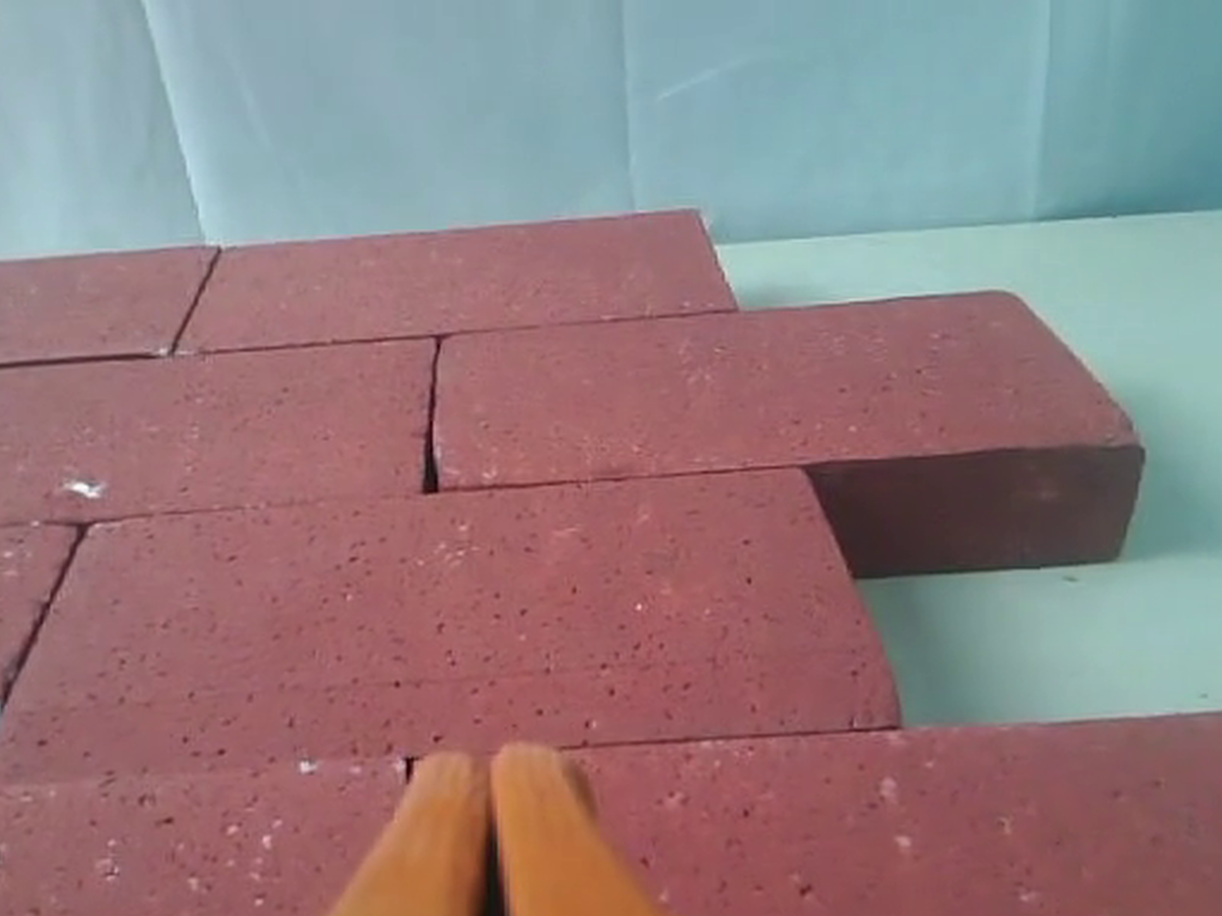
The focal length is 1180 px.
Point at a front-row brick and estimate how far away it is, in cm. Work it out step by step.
Pixel: (666, 608)
Endpoints: (35, 651), (858, 596)
Size in the image = sqrt((858 - 35)**2 + (651 - 596)**2) = 825 px
Real size ~ 23.5 cm
Distance from the camera = focal length * real size / size in the image = 1180 * 23.5 / 825 = 33.6 cm
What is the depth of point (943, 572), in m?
0.417
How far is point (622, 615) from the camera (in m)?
0.334
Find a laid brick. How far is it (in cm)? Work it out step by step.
Pixel: (960, 441)
Endpoints: (439, 465), (1129, 421)
Size in the image = sqrt((1129 - 439)**2 + (465 - 421)**2) = 691 px
Real size ~ 23.1 cm
Distance from the camera = focal length * real size / size in the image = 1180 * 23.1 / 691 = 39.4 cm
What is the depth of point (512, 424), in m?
0.427
